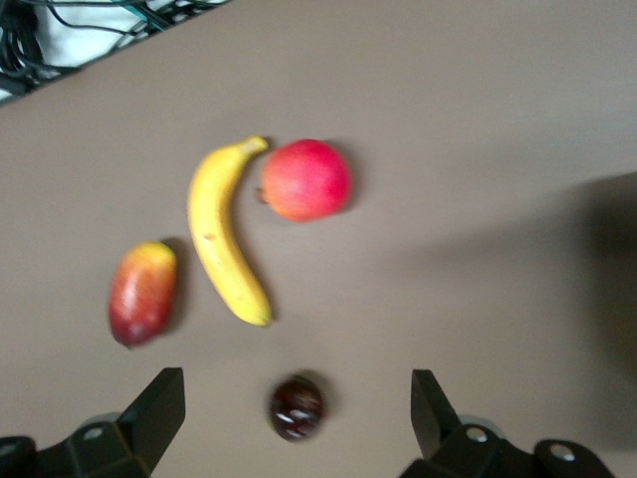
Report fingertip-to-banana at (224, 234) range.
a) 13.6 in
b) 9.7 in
b) 9.7 in

